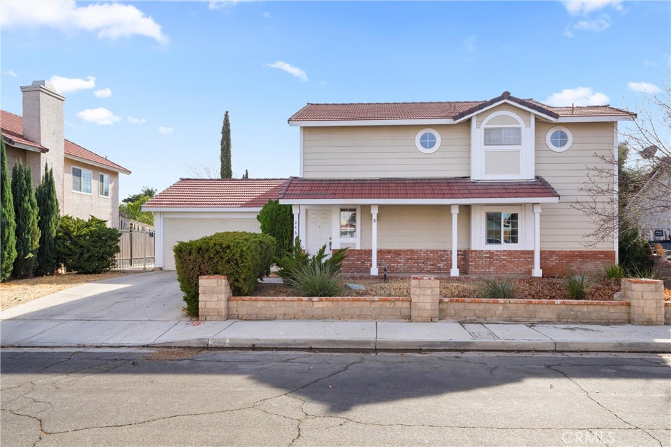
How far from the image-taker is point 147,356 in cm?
696

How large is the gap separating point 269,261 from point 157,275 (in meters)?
6.33

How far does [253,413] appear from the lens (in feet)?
15.2

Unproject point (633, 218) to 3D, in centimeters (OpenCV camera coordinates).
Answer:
(790, -13, 1169)

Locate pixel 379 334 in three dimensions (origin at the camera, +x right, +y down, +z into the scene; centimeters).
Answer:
(77, 197, 784)

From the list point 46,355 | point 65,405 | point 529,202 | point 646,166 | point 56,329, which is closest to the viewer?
point 65,405

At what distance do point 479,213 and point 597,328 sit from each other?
7.12 m

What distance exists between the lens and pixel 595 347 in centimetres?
727

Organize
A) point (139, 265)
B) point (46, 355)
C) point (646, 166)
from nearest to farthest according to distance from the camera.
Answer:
point (46, 355) → point (646, 166) → point (139, 265)

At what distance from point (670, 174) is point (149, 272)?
1689 centimetres

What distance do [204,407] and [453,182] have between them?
1229 cm

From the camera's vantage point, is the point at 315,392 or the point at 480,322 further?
the point at 480,322

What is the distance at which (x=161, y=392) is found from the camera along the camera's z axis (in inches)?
208

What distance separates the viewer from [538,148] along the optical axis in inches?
602

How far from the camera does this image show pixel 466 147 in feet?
51.3

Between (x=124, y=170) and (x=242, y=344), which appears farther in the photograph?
(x=124, y=170)

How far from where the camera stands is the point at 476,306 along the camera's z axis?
354 inches

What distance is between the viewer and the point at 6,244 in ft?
45.6

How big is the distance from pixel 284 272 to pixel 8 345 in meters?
5.54

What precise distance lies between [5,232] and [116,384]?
11.4 m

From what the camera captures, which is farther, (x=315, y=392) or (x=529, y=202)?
(x=529, y=202)

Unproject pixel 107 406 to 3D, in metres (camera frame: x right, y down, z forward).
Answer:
(-2.49, 2.00, 4.83)

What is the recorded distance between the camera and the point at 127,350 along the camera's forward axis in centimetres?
741
